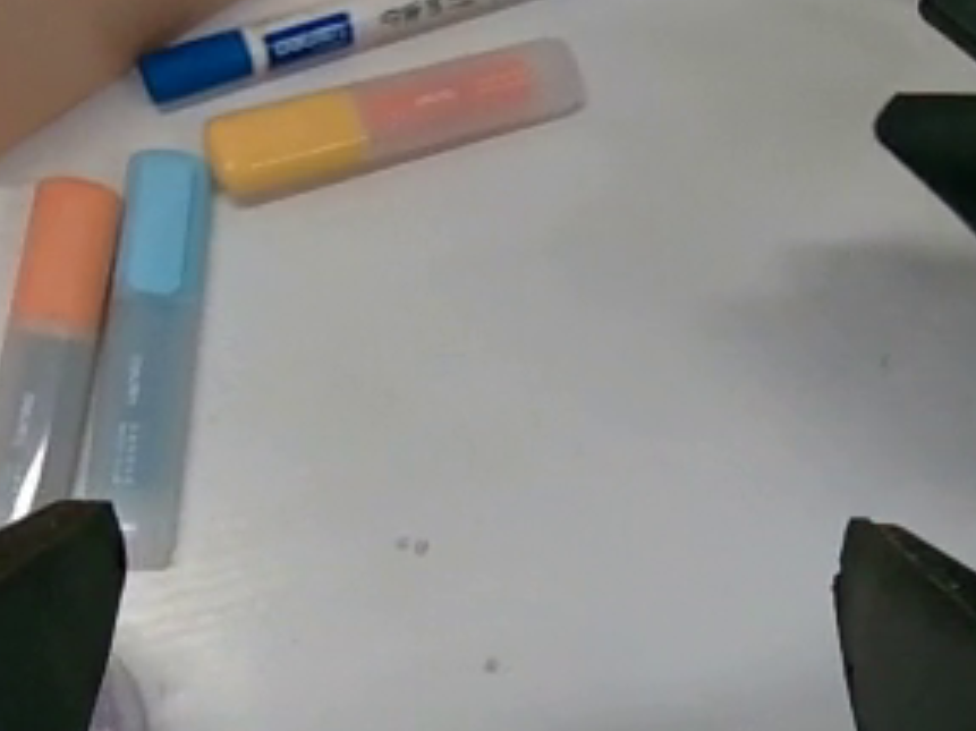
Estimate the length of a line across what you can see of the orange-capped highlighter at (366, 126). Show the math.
True span ≈ 11.9 cm
Edges: (212, 165), (579, 74)
Span in the image = √((579 − 212)² + (165 − 74)²) = 378 px
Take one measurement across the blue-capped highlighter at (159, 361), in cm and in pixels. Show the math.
True span ≈ 2.5 cm
Edges: (99, 354), (193, 365)
Span in the image = √((193 − 99)² + (365 − 354)²) = 95 px
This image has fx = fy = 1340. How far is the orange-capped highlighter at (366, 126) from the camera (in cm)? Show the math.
Depth = focal length × true span / span in the image = 1340 × 11.9 / 378 = 42.2 cm
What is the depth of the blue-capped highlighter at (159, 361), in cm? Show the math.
Depth = focal length × true span / span in the image = 1340 × 2.5 / 95 = 35.3 cm
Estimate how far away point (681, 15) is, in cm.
44.4
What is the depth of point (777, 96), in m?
0.444
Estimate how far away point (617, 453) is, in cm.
40.2
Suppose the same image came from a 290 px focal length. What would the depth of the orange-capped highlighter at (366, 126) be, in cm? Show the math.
Depth = focal length × true span / span in the image = 290 × 11.9 / 378 = 9.1 cm
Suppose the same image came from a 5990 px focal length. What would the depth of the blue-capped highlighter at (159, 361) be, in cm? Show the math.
Depth = focal length × true span / span in the image = 5990 × 2.5 / 95 = 157.6 cm
